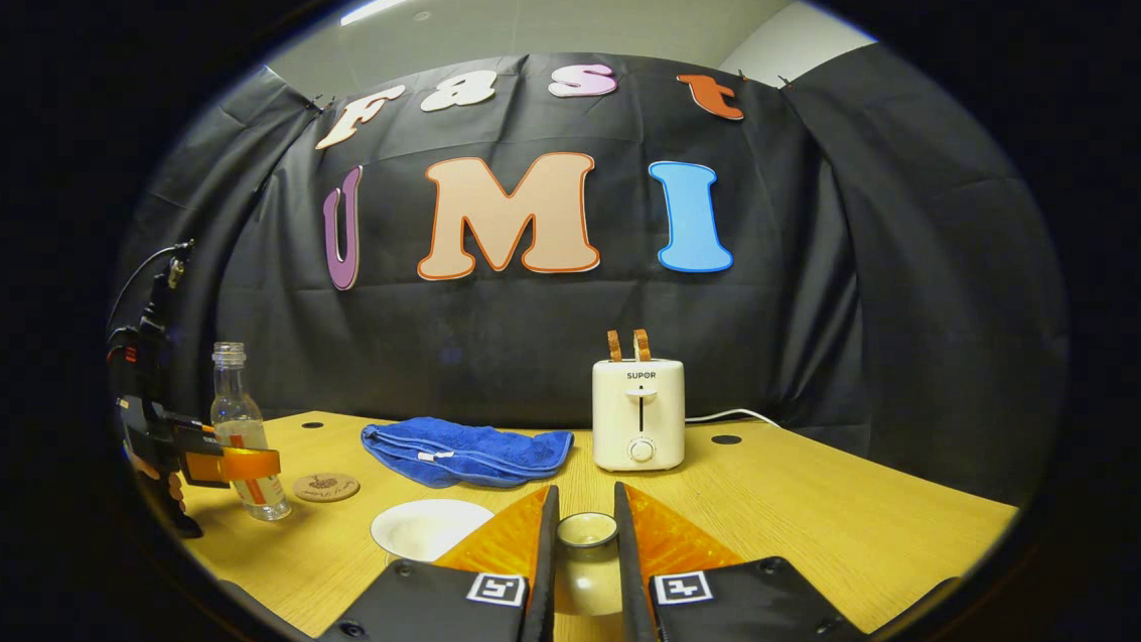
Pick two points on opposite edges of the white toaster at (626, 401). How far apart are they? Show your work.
Physical span ≈ 13.3 cm
Opposite edges: (592, 401), (684, 401)
Span in pixels = 684 - 592 = 92 px
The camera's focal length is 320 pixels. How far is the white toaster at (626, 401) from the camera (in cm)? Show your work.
Depth = focal length · physical span / span in pixels = 320 · 13.3 / 92 = 46.3 cm
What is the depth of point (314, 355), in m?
0.613
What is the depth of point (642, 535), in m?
0.095
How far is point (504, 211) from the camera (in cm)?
64.6
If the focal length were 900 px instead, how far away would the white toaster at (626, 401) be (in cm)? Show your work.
Depth = focal length · physical span / span in pixels = 900 · 13.3 / 92 = 130.1 cm
